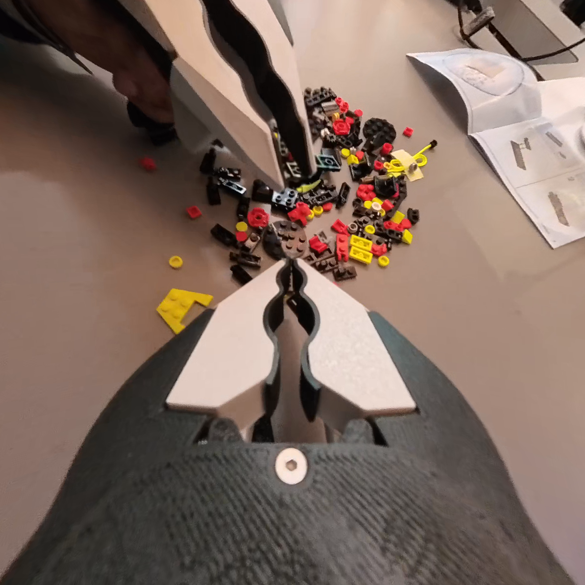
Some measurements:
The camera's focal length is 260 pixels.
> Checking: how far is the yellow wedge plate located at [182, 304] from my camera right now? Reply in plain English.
In camera coordinates, the yellow wedge plate located at [182, 304] has a depth of 16.2 centimeters.
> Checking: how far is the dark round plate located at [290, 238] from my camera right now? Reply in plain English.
In camera coordinates, the dark round plate located at [290, 238] has a depth of 18.8 centimeters.
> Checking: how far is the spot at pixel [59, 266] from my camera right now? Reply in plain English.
In camera coordinates, the spot at pixel [59, 266] has a depth of 16.2 centimeters.
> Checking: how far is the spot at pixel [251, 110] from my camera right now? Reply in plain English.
In camera coordinates, the spot at pixel [251, 110] has a depth of 11.3 centimeters.
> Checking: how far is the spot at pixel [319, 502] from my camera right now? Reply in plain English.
In camera coordinates, the spot at pixel [319, 502] has a depth of 4.7 centimeters.
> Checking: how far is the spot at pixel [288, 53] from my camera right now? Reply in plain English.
In camera coordinates, the spot at pixel [288, 53] has a depth of 12.9 centimeters.
